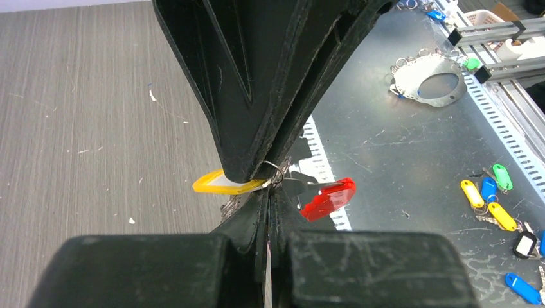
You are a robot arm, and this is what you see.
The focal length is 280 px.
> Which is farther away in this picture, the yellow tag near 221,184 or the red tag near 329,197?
The red tag
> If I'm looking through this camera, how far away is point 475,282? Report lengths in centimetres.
39.5cm
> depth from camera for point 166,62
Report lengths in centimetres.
55.4cm
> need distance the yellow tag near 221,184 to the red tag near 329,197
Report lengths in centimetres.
8.8cm
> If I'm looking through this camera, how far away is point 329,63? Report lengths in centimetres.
9.2cm
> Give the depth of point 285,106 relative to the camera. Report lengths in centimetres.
9.2cm
